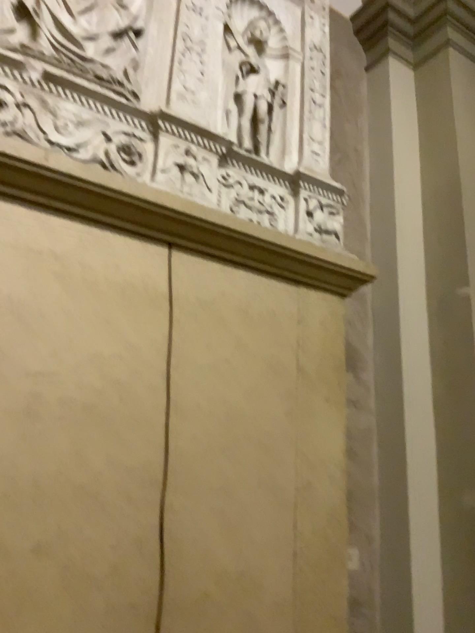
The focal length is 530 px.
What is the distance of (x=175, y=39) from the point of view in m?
1.90

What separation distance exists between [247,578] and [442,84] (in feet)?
7.63

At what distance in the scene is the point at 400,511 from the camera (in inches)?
81.1

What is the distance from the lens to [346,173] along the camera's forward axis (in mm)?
2547

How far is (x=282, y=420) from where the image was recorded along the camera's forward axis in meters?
1.71

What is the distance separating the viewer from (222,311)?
1.68 m

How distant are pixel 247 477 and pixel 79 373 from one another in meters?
0.59

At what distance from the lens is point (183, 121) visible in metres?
1.78

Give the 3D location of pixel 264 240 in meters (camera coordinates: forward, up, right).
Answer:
(1.73, 0.24, 0.09)

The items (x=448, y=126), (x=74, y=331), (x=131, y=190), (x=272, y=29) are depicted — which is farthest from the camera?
(x=448, y=126)

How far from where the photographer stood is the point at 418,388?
2236 millimetres

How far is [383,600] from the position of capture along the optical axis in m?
1.99

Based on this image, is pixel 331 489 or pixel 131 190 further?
pixel 331 489

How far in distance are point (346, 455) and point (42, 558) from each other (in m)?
1.28

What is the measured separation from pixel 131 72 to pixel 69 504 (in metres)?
1.36

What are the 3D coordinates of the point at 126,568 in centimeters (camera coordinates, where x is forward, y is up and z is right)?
(134, -64, -28)

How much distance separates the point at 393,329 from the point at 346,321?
0.66 feet

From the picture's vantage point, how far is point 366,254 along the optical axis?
7.92ft

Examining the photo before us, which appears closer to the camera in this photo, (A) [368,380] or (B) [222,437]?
(B) [222,437]

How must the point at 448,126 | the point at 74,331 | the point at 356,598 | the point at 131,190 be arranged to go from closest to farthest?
the point at 74,331 → the point at 131,190 → the point at 356,598 → the point at 448,126

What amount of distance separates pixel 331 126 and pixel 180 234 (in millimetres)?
1293

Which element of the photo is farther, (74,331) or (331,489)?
(331,489)

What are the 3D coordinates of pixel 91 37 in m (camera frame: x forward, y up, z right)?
(1.71, 0.89, -0.47)
